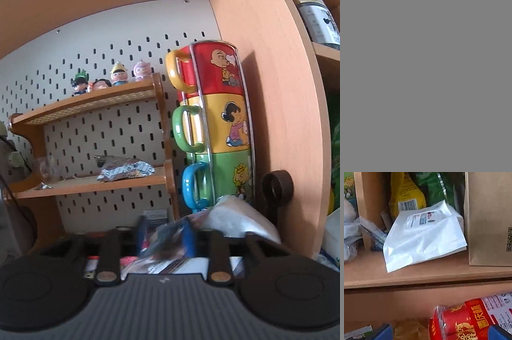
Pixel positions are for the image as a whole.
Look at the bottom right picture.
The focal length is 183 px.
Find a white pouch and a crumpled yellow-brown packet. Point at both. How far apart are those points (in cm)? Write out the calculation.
White pouch: pixel (425, 235), depth: about 20.8 cm
Crumpled yellow-brown packet: pixel (410, 330), depth: about 40.0 cm
Difference in the image plane: about 17.2 cm
Depth difference = 40.0 - 20.8 = 19.2 cm
Distance = sqrt(difference in the image plane^2 + depth difference^2) = sqrt(17.2^2 + 19.2^2) = 25.8 cm
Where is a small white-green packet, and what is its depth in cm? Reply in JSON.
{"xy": [359, 330], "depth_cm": 40.4}
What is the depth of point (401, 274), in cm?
22.1
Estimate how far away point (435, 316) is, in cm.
40.1
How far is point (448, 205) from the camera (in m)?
0.306
